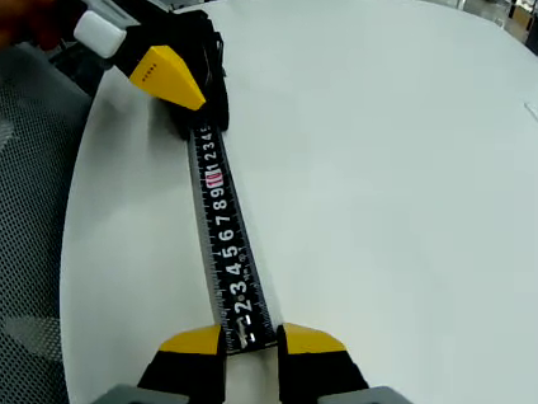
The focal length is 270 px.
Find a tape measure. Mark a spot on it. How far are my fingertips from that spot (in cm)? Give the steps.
Where the fingertips would meet: at (261, 322), depth ≈ 12.5 cm
Tape measure: at (237, 295), depth ≈ 12.1 cm
Forward = object depth - fingertip depth = 12.1 - 12.5 = -0.4 cm
Right of the fingertips ≈ -1.1 cm
Down from the fingertips ≈ -1.7 cm
Distance = √(forward² + right² + down²) = √((-0.4)² + (-1.1)² + (-1.7)²) = 2.1 cm
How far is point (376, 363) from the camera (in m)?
0.109
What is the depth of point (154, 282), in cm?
14.4
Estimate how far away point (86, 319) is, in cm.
13.1
